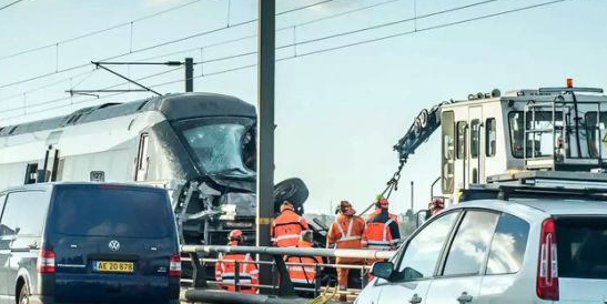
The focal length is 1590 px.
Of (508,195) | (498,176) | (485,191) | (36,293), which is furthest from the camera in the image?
(498,176)

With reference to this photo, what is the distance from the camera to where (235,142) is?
32.7m

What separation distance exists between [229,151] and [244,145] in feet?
1.68

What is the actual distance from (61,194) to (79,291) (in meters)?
1.14

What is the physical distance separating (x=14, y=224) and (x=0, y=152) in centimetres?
2210

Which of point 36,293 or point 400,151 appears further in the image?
point 400,151

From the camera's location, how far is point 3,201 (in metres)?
21.0

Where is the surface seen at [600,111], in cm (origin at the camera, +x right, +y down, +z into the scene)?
(471, -64, 2511)

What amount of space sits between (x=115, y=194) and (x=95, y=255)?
768mm

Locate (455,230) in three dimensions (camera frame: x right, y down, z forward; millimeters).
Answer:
(1054, 542, 11027)

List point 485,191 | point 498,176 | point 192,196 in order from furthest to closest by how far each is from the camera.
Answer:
point 192,196, point 498,176, point 485,191

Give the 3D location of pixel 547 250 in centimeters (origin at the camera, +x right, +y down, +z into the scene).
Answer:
(149, 60, 970)

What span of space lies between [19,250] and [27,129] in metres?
21.5

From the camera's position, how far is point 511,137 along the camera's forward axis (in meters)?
25.4

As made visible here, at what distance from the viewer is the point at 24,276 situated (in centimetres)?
1907

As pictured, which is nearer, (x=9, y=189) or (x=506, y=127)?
(x=9, y=189)

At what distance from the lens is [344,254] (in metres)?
17.2

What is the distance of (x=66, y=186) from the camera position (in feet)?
61.4

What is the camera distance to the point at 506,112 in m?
25.6

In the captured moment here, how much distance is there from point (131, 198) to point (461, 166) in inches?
364

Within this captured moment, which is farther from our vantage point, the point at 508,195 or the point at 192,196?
the point at 192,196

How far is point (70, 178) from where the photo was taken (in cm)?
3590

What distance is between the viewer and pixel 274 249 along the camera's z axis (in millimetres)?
19445
